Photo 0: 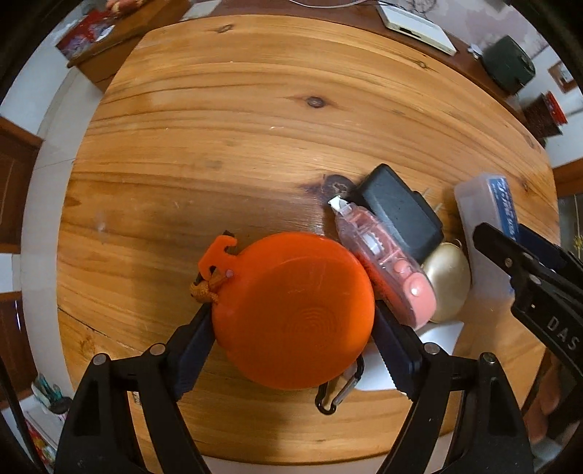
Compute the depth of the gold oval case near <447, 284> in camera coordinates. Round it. Around 12 cm.
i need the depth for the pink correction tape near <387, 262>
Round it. It's about 9 cm away.
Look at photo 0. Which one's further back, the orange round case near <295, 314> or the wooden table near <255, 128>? The wooden table, it's more distant.
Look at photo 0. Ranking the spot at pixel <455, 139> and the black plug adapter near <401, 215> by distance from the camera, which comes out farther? The spot at pixel <455, 139> is further.
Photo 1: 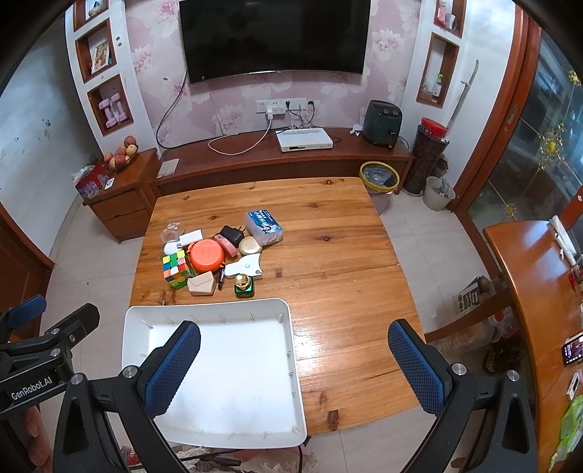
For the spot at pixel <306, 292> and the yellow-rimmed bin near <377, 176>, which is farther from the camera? The yellow-rimmed bin near <377, 176>, I'd say.
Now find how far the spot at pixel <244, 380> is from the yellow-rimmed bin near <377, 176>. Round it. About 133 cm apart.
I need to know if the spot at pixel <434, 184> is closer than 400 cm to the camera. yes
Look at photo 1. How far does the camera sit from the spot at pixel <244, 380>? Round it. Its depth is about 36 cm.
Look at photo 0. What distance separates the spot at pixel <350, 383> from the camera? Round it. Around 11 cm.
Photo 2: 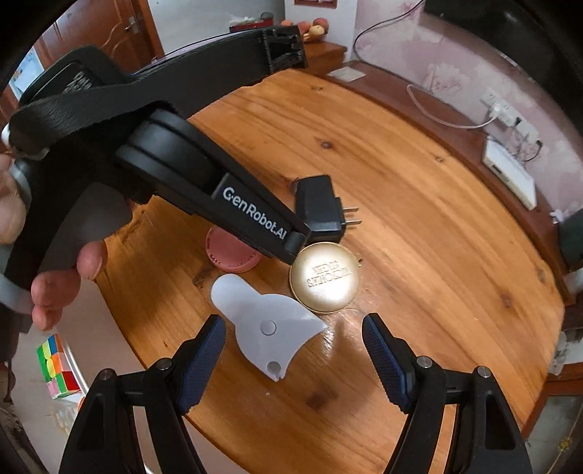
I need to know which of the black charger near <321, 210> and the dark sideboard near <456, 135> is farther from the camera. I'd go with the dark sideboard.
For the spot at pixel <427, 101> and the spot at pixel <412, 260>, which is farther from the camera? The spot at pixel <427, 101>, it's more distant.
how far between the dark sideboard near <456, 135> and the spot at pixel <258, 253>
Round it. Approximately 98 cm.
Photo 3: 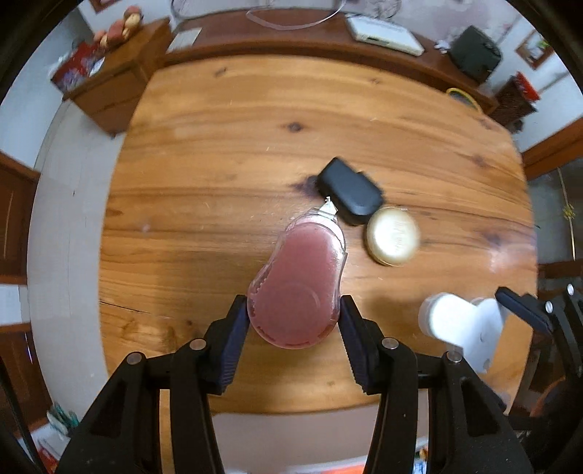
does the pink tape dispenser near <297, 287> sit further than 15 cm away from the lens no
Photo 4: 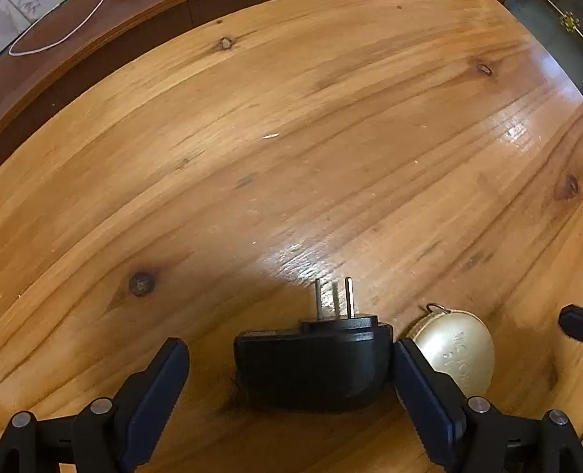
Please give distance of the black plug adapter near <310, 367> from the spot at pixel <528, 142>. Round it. Estimated: 21 cm.
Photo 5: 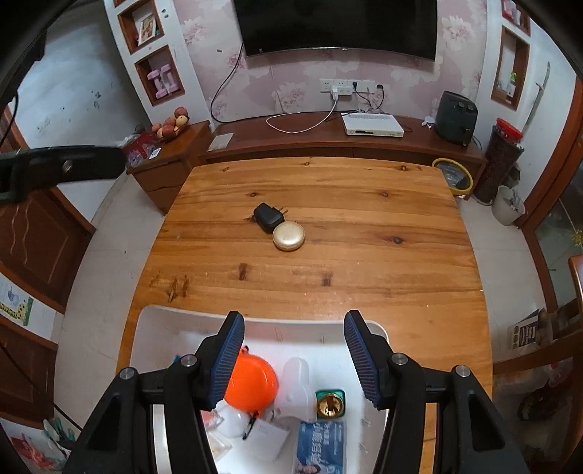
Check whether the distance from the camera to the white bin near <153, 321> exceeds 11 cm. yes
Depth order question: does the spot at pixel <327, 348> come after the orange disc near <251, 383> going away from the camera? yes
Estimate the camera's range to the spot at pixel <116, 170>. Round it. Somewhere near 8 cm.
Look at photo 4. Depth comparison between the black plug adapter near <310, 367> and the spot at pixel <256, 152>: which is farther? The spot at pixel <256, 152>, it's more distant.
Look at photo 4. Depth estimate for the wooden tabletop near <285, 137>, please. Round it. That's 15 cm.
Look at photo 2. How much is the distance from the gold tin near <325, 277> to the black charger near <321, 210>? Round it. About 5 cm.
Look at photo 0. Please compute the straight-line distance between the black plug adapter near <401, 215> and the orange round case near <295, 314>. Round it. Straight line: 8 cm.
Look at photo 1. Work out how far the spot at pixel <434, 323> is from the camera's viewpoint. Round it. Estimated at 106 cm.
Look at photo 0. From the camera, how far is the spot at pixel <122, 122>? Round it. About 12 cm.
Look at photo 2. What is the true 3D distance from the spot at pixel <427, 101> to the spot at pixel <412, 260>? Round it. Looks like 105 cm.
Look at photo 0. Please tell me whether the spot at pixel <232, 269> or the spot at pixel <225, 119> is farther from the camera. The spot at pixel <225, 119> is the more distant one.
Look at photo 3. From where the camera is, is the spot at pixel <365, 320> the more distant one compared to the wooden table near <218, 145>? no
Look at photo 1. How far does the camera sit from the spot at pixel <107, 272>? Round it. Roughly 117 cm.
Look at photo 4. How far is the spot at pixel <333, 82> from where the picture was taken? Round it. Looks like 16 cm.
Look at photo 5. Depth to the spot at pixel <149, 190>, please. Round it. Approximately 119 cm.
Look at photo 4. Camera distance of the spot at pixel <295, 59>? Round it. I'd say 16 cm.
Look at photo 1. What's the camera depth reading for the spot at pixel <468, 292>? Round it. The spot at pixel <468, 292> sits about 98 cm away.
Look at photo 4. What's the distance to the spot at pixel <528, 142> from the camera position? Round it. Maybe 17 cm.
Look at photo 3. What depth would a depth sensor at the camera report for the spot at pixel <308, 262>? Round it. I'd estimate 11 cm.
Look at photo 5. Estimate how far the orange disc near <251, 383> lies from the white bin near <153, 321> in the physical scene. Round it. Approximately 16 cm.
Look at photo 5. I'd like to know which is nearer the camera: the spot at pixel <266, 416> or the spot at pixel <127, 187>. Should be the spot at pixel <266, 416>.
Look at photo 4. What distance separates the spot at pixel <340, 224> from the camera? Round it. That's 14 cm.
